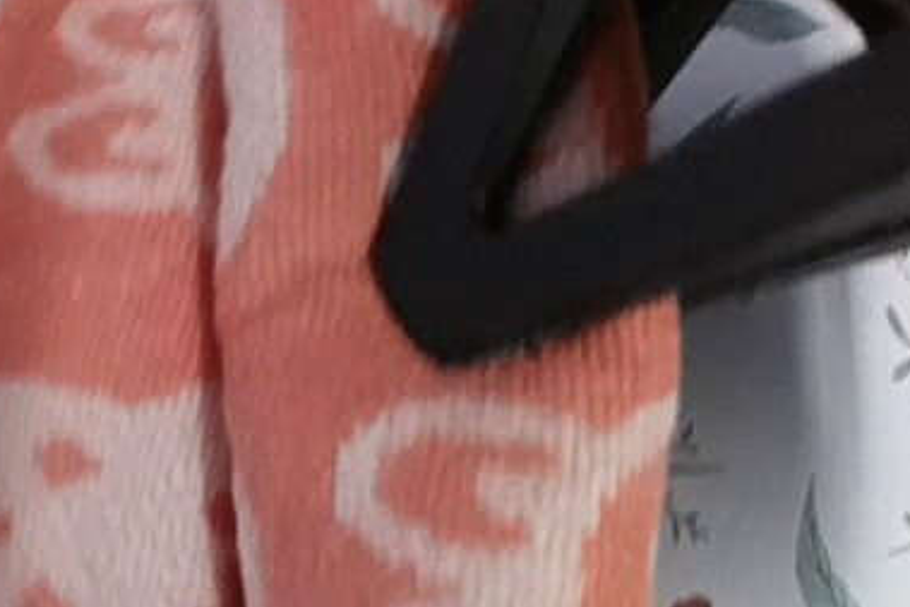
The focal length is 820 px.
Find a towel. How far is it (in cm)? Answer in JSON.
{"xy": [447, 529], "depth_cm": 7.6}
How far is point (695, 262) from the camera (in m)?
0.068
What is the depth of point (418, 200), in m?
0.081
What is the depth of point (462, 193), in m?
0.079
